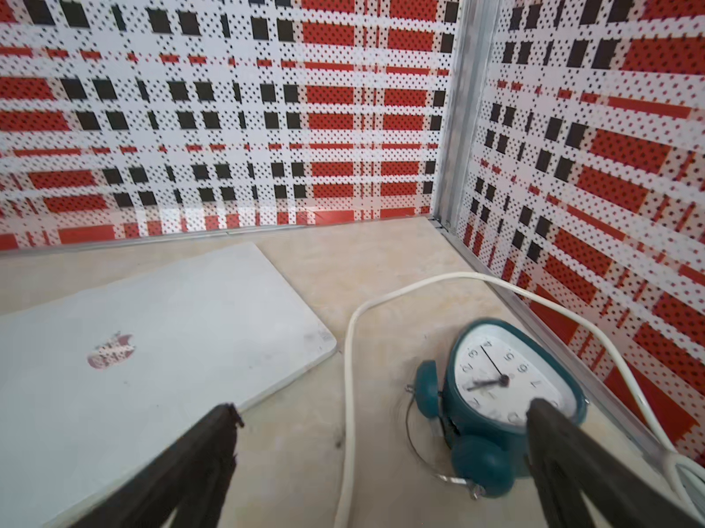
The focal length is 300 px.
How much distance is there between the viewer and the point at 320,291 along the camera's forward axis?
0.351m

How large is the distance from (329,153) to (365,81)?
111 mm

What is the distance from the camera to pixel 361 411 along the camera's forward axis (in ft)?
0.758

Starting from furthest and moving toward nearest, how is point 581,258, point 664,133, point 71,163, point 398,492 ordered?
point 71,163, point 581,258, point 664,133, point 398,492

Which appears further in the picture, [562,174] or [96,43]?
[96,43]

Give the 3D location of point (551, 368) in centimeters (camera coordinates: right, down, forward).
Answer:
(13.8, 6.8, 19.5)

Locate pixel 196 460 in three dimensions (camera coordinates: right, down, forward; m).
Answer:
(-0.041, 0.049, 0.084)

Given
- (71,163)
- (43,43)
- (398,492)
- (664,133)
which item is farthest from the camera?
(71,163)

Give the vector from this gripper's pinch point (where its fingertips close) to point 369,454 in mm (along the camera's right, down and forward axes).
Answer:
(4, 73, 111)

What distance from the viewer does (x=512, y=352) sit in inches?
8.18

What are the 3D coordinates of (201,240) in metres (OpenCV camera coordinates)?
(-0.217, -0.032, 0.450)

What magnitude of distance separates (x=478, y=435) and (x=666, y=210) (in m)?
0.230

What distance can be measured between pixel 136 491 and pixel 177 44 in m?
0.457

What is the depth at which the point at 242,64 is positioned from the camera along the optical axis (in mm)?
399

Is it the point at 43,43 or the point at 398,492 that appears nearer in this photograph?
the point at 398,492

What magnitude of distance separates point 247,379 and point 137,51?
38.8cm

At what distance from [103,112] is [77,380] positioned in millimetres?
320

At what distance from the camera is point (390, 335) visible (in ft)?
0.965

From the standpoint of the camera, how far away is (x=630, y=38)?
23.0 centimetres

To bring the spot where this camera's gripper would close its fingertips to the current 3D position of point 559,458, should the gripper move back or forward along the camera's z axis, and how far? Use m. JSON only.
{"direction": "back", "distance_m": 0.018}

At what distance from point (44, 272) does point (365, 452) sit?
420 mm

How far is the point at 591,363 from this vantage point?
0.295 metres

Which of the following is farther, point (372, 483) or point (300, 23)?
point (300, 23)

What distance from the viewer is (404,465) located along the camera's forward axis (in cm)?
20.1

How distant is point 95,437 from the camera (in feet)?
0.679

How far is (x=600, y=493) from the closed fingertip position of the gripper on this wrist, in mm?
57

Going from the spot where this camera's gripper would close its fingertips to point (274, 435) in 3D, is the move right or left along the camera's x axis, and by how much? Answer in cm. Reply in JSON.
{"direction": "left", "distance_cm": 6.3}
